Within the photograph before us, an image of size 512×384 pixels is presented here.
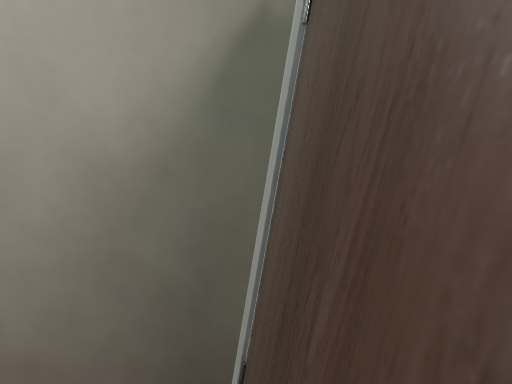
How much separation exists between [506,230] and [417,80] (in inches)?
3.18

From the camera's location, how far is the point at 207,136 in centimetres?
84.7

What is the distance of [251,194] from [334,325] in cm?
74.7

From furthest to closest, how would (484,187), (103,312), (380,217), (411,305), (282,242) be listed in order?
(103,312)
(282,242)
(380,217)
(411,305)
(484,187)

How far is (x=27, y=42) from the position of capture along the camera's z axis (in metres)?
0.746

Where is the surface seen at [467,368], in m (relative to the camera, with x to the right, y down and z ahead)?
(0.068, 0.057, 0.078)

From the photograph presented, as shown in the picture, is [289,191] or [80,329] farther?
[80,329]

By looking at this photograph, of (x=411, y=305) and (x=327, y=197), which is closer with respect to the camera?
(x=411, y=305)

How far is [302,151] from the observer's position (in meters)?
0.306

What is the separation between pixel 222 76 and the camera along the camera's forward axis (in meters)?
0.807

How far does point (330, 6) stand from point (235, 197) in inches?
27.15

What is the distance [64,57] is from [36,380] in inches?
50.70

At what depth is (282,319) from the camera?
0.292 m

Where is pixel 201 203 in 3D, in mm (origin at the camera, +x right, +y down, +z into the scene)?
(-203, 43, 899)

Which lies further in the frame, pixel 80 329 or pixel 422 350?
pixel 80 329

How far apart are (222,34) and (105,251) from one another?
2.879ft

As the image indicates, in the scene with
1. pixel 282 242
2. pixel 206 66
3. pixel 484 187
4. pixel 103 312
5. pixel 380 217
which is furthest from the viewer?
pixel 103 312

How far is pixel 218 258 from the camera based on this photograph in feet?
3.128

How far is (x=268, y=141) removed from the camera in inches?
34.08

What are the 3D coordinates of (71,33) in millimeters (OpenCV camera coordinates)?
(-573, -492, 749)

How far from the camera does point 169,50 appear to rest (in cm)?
77.9

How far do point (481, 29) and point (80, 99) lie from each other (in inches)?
39.15

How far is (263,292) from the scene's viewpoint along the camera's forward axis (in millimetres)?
434
